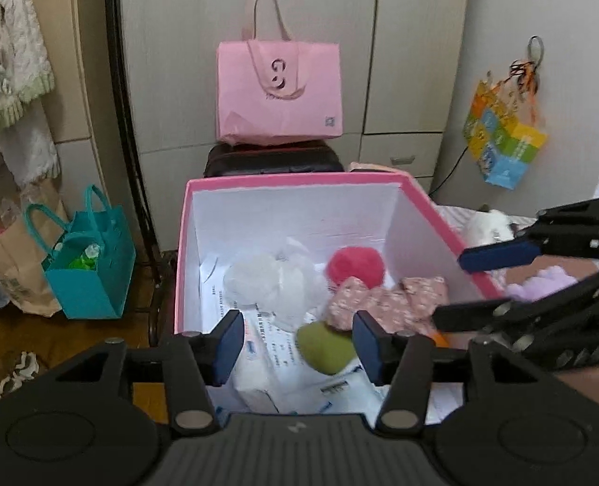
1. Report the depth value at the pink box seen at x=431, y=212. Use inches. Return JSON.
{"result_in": 11.0}
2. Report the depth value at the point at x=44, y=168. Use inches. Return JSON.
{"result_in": 33.6}
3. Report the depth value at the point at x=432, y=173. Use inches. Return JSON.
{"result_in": 50.1}
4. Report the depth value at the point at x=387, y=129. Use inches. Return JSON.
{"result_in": 43.1}
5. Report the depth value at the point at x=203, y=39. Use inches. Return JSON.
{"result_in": 30.1}
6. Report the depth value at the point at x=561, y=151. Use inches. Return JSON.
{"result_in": 26.5}
